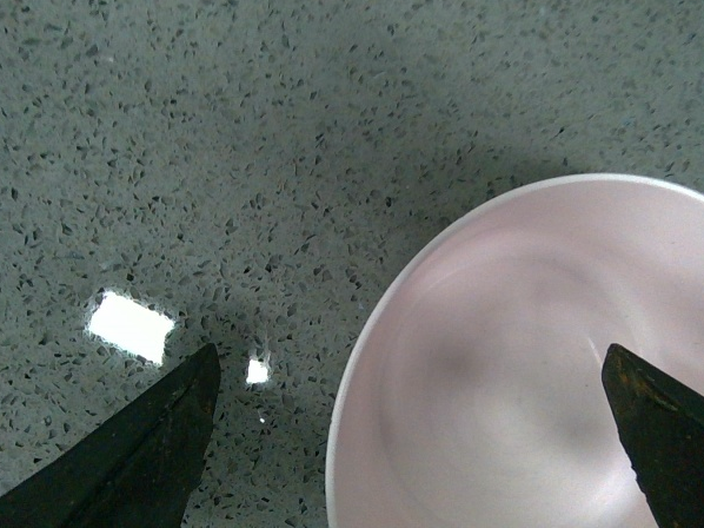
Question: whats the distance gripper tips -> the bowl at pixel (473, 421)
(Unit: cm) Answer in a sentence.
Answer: The Euclidean distance from the gripper fingertips to the bowl is 4.7 centimetres.

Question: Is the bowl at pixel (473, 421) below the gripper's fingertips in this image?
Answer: Yes.

